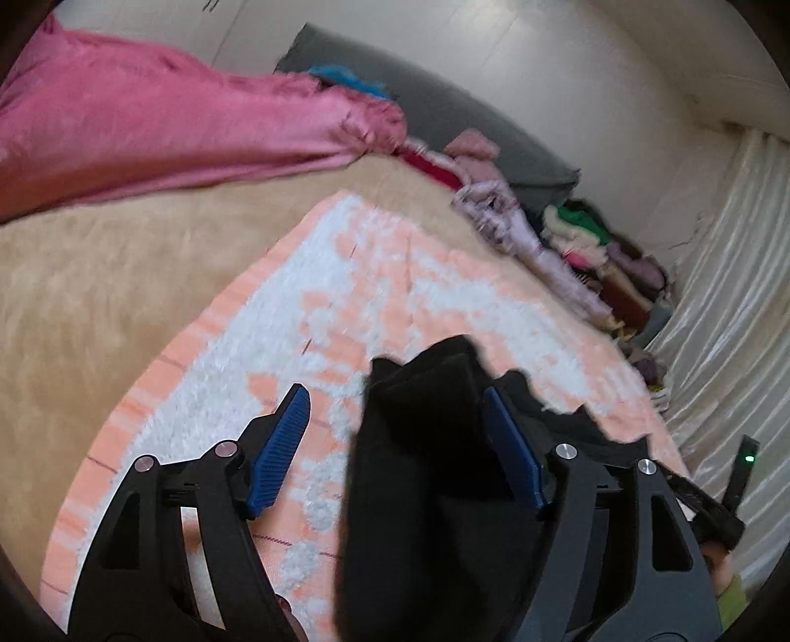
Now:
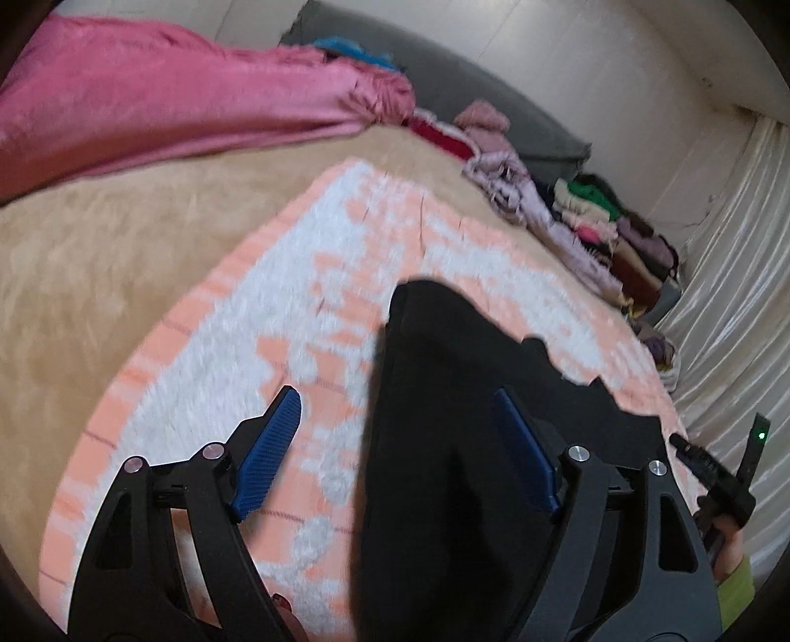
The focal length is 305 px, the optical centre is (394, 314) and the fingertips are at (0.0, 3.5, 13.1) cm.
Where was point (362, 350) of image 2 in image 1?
[346, 388]
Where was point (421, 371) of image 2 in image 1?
[402, 408]
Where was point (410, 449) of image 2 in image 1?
[390, 481]
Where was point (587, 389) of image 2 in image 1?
[571, 418]
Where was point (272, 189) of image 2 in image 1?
[265, 224]
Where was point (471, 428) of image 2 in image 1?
[449, 461]
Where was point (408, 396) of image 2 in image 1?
[388, 432]
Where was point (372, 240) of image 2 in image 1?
[359, 277]
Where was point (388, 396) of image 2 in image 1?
[371, 428]
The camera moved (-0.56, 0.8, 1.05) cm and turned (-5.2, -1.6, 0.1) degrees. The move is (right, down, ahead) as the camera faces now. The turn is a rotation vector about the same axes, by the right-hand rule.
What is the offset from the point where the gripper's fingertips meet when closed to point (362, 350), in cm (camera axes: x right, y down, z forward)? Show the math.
In image 1: (346, 388)
Lens distortion: small
Without the rotation = (346, 388) rotated by (5.2, 1.6, -0.1) degrees = (356, 359)
Disparity in y = 359 - 350 = 9 px, too small to triangulate
Depth by eye: about 18.9 cm
Right of the camera = (x - centre x) * depth / focal length = (362 - 394) * 18.9 / 305 = -2.0 cm
Down from the camera = (y - centre y) * depth / focal length = (350 - 314) * 18.9 / 305 = 2.2 cm
Offset = (right, down, depth) - fingertips = (-2.0, 2.2, 18.9) - (0.0, 3.5, 13.1) = (-2.0, -1.3, 5.8) cm
If I closed now, would that point be between the fingertips? no
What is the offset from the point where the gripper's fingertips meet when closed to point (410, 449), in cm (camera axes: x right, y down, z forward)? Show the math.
In image 1: (390, 481)
Lens distortion: too large to triangulate
Depth by eye: about 13.0 cm
Right of the camera: about 0.7 cm
Down from the camera: about 6.2 cm
Offset = (right, down, depth) - fingertips = (0.7, 6.2, 13.0) - (0.0, 3.5, 13.1) = (0.7, 2.7, -0.1) cm
If I closed now, would that point be between the fingertips? no
